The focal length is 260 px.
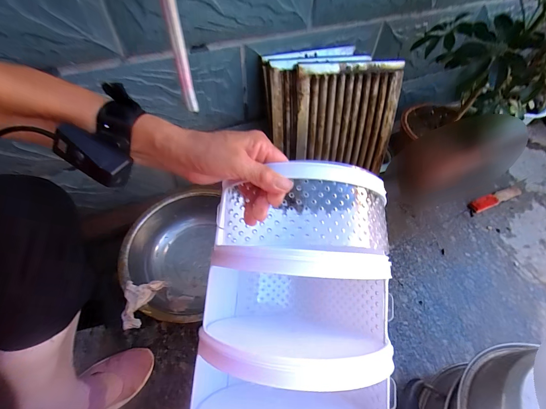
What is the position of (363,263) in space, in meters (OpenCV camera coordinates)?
(0.096, 0.063, 0.280)

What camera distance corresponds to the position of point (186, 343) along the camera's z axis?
0.606 metres

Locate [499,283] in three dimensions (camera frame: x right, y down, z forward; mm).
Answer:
(614, 215, 713)

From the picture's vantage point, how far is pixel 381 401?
13.01 inches

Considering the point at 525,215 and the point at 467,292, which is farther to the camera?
the point at 525,215

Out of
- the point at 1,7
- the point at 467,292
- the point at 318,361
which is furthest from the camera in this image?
the point at 467,292

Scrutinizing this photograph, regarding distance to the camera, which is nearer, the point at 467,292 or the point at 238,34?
the point at 238,34

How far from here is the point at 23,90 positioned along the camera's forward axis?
0.255 m

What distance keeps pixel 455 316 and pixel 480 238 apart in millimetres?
279

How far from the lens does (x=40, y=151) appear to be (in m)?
0.532

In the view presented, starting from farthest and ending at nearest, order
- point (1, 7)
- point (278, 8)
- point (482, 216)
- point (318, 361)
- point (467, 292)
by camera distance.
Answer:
point (482, 216) → point (467, 292) → point (278, 8) → point (1, 7) → point (318, 361)

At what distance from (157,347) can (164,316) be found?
112mm

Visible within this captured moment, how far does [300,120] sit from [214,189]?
297mm

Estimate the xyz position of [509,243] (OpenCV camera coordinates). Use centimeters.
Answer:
(70.5, 11.7, 78.2)

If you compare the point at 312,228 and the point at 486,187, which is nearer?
the point at 312,228

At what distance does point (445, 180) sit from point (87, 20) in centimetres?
98.0

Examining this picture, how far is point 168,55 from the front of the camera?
50.7 centimetres

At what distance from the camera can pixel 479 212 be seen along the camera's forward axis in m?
0.833

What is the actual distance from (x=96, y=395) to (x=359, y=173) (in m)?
0.587

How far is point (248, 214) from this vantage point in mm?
305

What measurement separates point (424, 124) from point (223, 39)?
0.662 metres

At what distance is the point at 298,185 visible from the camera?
11.27 inches

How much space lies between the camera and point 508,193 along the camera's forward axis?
88.7 centimetres
